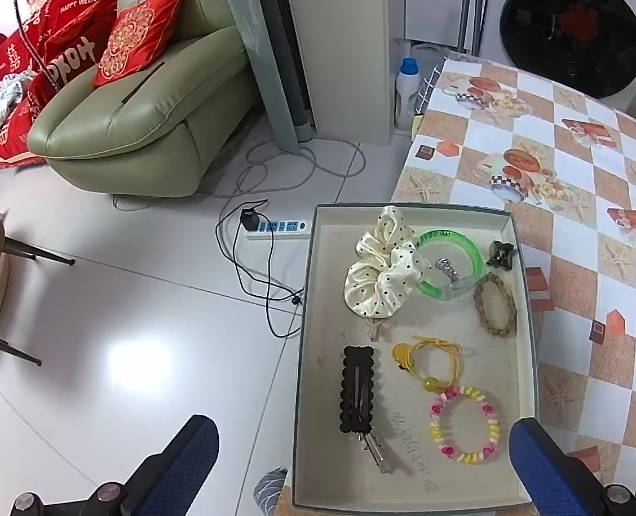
Prompt: Please report the distance between the lens and the point at x=396, y=337. [centimeters] A rough figure will do. Write numbers in words.
Response: Thirty-one centimetres.

Prompt: Depth-wise, the point at x=415, y=208 or the point at x=505, y=334: which comes first?
Response: The point at x=505, y=334.

Prompt: Compute the depth of the point at x=576, y=168 in camera coordinates. [centimeters] A rough figure will do. Write numbers in words.
Response: Thirty-eight centimetres.

Prompt: If you measured from the camera, would the point at x=203, y=379 or the point at x=551, y=330 be closer?
Response: The point at x=551, y=330.

Prompt: How far is the point at x=146, y=449 from where the picture was taken in centimeters? A rough figure will do. Write numbers in words.
Response: Eighty-four centimetres.

Prompt: Between the point at x=505, y=334 and the point at x=146, y=449, what's the distance in centimeters? A rough figure will do. Write numbers in words.
Response: One hundred two centimetres.

